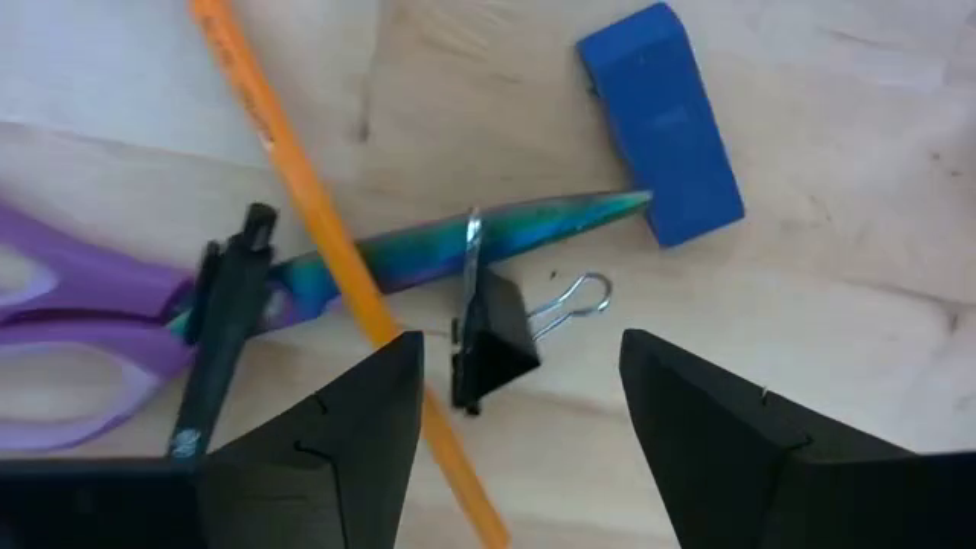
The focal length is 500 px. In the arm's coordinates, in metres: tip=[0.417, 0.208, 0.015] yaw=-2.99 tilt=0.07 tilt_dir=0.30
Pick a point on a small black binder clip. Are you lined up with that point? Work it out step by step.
Small black binder clip: pixel (491, 343)
Going straight down, the gripper lands at: (532, 316)
Error right in the picture ≈ -0.008 m
Error up in the picture ≈ 0.008 m, ignoring height (the point only appears below the landing spot because of the viewpoint)
Picture right, in the arm's axes = (cos(yaw), sin(yaw)) = (cos(-2.99), sin(-2.99)) = (-0.989, -0.151)
Picture up, in the arm's axes = (-sin(yaw), cos(yaw)) = (0.151, -0.989)
Move = error right · picture right + error up · picture up = -0.008 · (-0.989, -0.151) + 0.008 · (0.151, -0.989) = (0.009, -0.007) m
New position = tip + move = (0.417, 0.208) + (0.009, -0.007) = (0.426, 0.201) m
Length of the move = √(0.009² + (-0.007)²) = 0.011 m
Lined up (within 0.02 m)? 0.011 < 0.02, so yes
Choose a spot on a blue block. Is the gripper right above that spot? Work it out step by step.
Blue block: pixel (662, 124)
Going straight down, the gripper lands at: (532, 316)
Error right in the picture ≈ 0.026 m
Error up in the picture ≈ 0.048 m
Picture right, in the arm's axes = (cos(yaw), sin(yaw)) = (cos(-2.99), sin(-2.99)) = (-0.989, -0.151)
Picture up, in the arm's axes = (-sin(yaw), cos(yaw)) = (0.151, -0.989)
Move = error right · picture right + error up · picture up = 0.026 · (-0.989, -0.151) + 0.048 · (0.151, -0.989) = (-0.018, -0.051) m
New position = tip + move = (0.417, 0.208) + (-0.018, -0.051) = (0.399, 0.157) m
Length of the move = √((-0.018)² + (-0.051)²) = 0.054 m
Lined up (within 0.02 m)? 0.054 ≥ 0.02, so no
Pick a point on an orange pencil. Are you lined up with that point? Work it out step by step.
Orange pencil: pixel (330, 261)
Going straight down, the gripper lands at: (532, 316)
Error right in the picture ≈ -0.045 m
Error up in the picture ≈ 0.019 m
Picture right, in the arm's axes = (cos(yaw), sin(yaw)) = (cos(-2.99), sin(-2.99)) = (-0.989, -0.151)
Picture up, in the arm's axes = (-sin(yaw), cos(yaw)) = (0.151, -0.989)
Move = error right · picture right + error up · picture up = -0.045 · (-0.989, -0.151) + 0.019 · (0.151, -0.989) = (0.047, -0.012) m
New position = tip + move = (0.417, 0.208) + (0.047, -0.012) = (0.464, 0.196) m
Length of the move = √(0.047² + (-0.012)²) = 0.049 m
Lined up (within 0.02 m)? 0.049 ≥ 0.02, so no
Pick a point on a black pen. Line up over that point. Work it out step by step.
Black pen: pixel (221, 336)
Going straight down, the gripper lands at: (532, 316)
Error right in the picture ≈ -0.072 m
Error up in the picture ≈ 0.001 m
Picture right, in the arm's axes = (cos(yaw), sin(yaw)) = (cos(-2.99), sin(-2.99)) = (-0.989, -0.151)
Picture up, in the arm's axes = (-sin(yaw), cos(yaw)) = (0.151, -0.989)
Move = error right · picture right + error up · picture up = -0.072 · (-0.989, -0.151) + 0.001 · (0.151, -0.989) = (0.071, 0.010) m
New position = tip + move = (0.417, 0.208) + (0.071, 0.010) = (0.488, 0.218) m
Length of the move = √(0.071² + 0.010²) = 0.072 m
Already lined up (within 0.02 m)? 0.072 ≥ 0.02, so no
